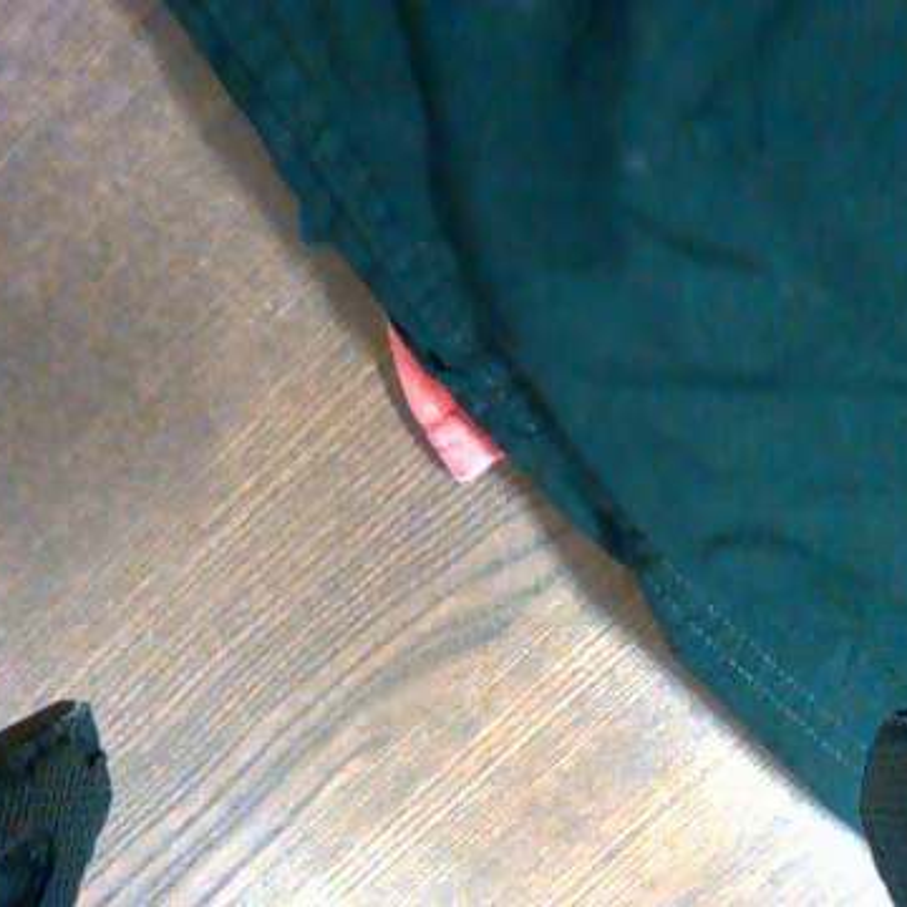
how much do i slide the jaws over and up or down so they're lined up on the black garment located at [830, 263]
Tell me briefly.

Adjust 8.5 cm to the right and 2.9 cm up.

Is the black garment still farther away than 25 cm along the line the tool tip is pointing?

no

